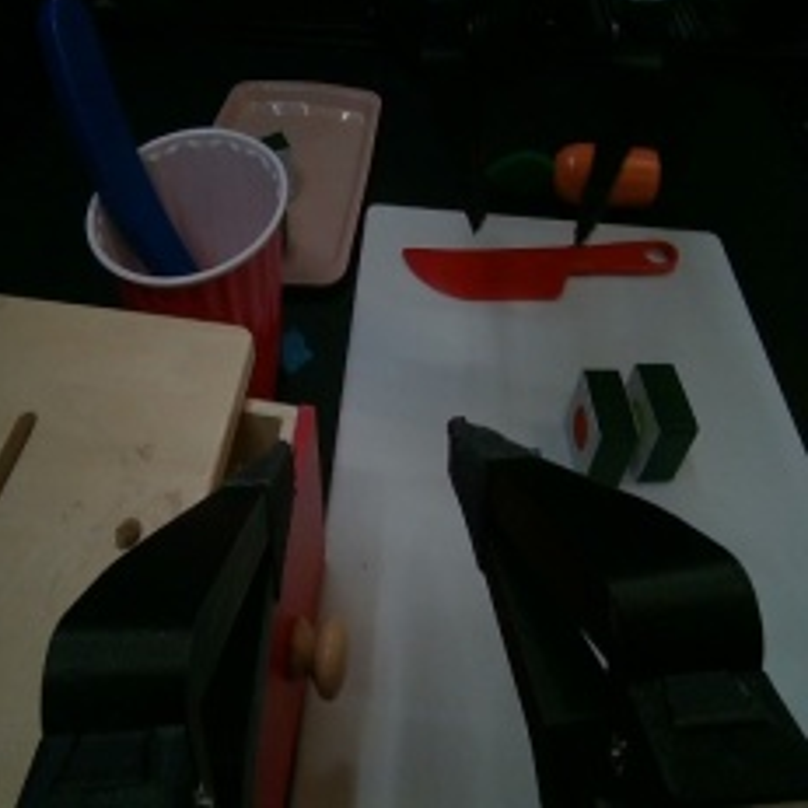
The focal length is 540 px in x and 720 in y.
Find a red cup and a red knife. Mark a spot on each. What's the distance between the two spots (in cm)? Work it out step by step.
Red cup: at (225, 194), depth ≈ 30.6 cm
Red knife: at (473, 274), depth ≈ 37.8 cm
Difference in the image plane ≈ 15.8 cm
Depth difference = 37.8 - 30.6 = 7.2 cm
Distance = sqrt(difference in the image plane^2 + depth difference^2) = sqrt(15.8^2 + 7.2^2) = 17.4 cm
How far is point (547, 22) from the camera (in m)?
0.58
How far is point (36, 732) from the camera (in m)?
0.14
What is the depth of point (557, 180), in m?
0.41
